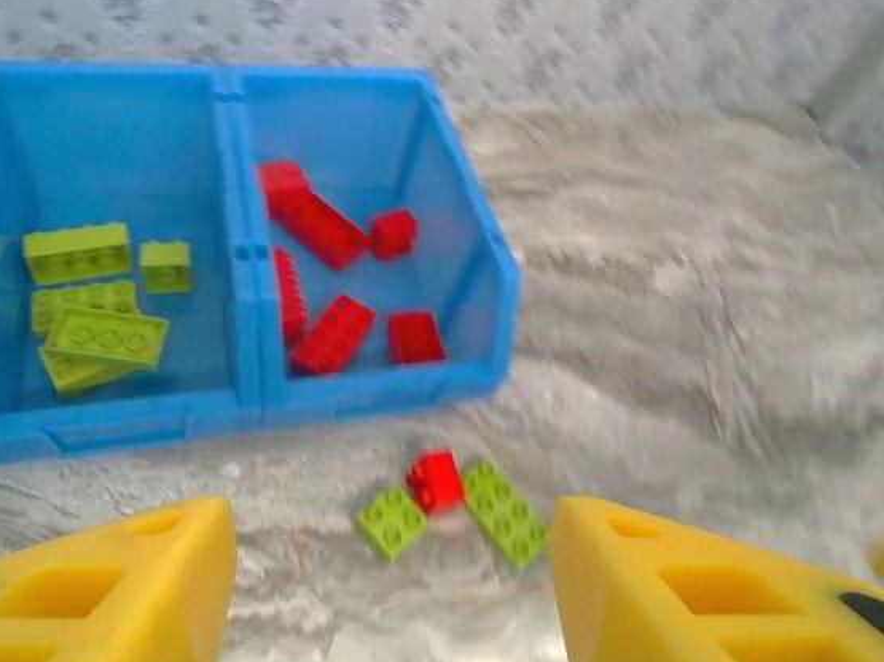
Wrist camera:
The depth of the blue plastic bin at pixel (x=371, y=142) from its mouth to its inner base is 0.11 m.
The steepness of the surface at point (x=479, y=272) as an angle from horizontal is 87°.
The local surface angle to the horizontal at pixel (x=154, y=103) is 88°.
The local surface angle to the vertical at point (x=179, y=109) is 2°.
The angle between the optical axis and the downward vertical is 37°.
